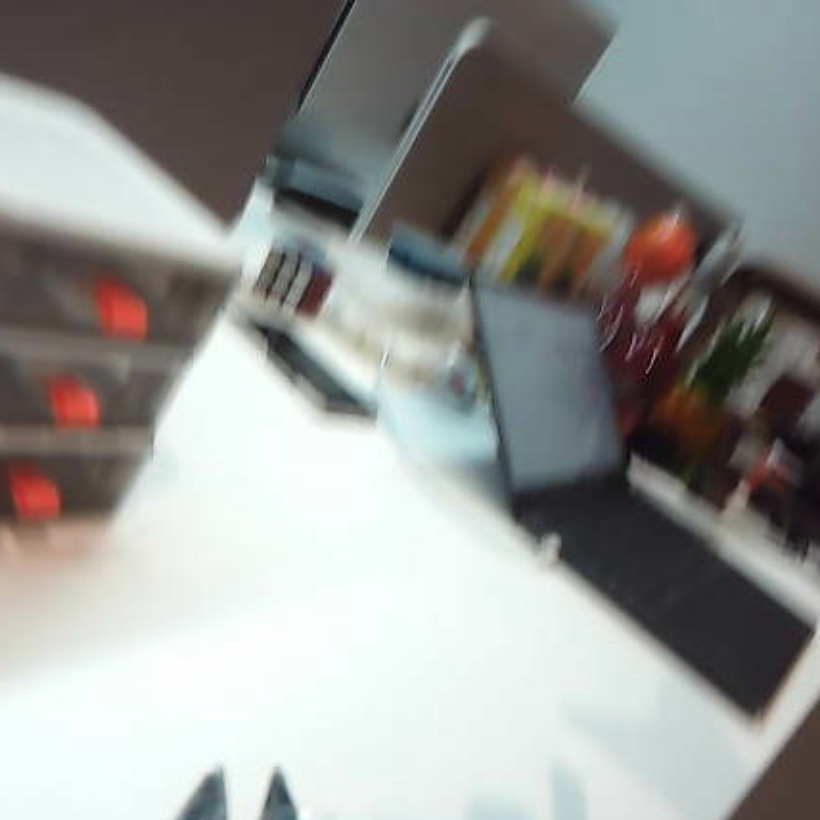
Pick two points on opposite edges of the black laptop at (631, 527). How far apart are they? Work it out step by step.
True size ≈ 38.7 cm
Opposite edges: (473, 303), (759, 709)
Size in pixels = sqrt((759 - 473)^2 + (709 - 303)^2) = 497 px
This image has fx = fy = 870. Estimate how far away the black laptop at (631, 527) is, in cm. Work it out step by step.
Depth = focal length * true size / size in pixels = 870 * 38.7 / 497 = 67.7 cm
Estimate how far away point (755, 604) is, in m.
0.85
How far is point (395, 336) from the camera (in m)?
0.91
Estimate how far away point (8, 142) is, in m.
0.36
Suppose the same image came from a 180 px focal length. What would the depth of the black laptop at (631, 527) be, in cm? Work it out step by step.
Depth = focal length * true size / size in pixels = 180 * 38.7 / 497 = 14.0 cm
